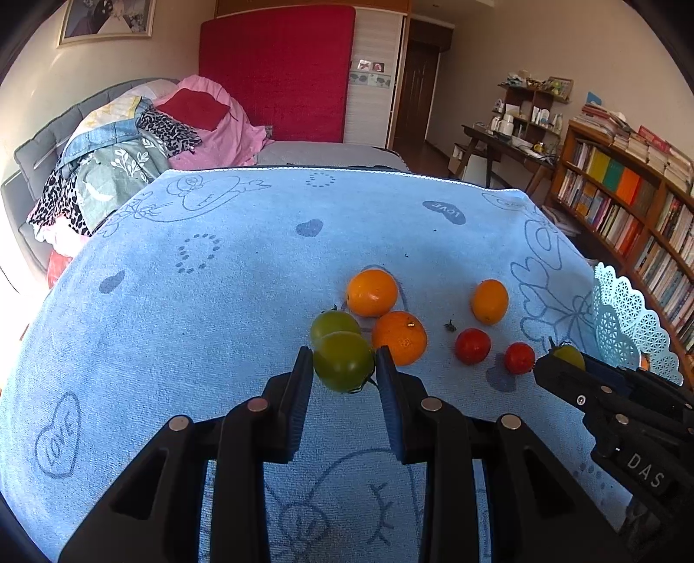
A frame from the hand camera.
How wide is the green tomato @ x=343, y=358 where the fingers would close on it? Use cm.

2.7 centimeters.

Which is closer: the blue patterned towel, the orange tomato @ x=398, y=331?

The orange tomato.

